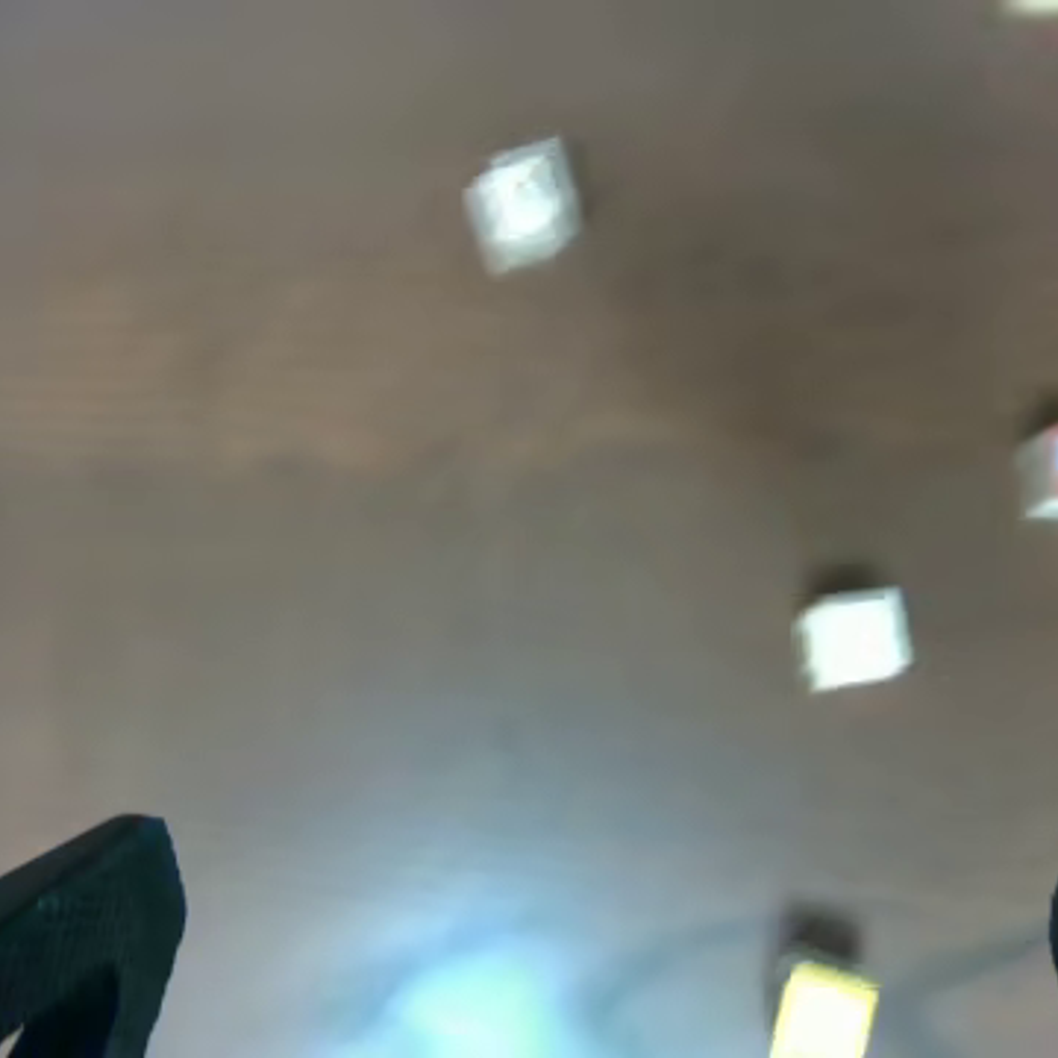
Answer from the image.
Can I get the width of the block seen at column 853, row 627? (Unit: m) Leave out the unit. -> 0.039
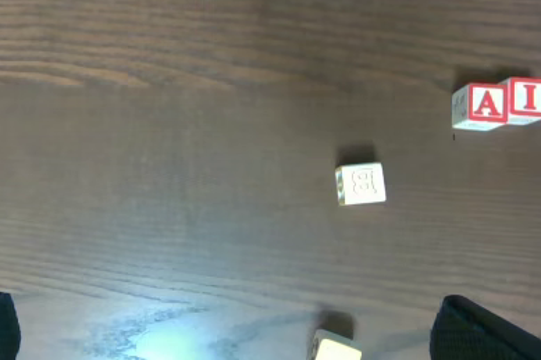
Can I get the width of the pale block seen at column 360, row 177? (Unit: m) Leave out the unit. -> 0.035
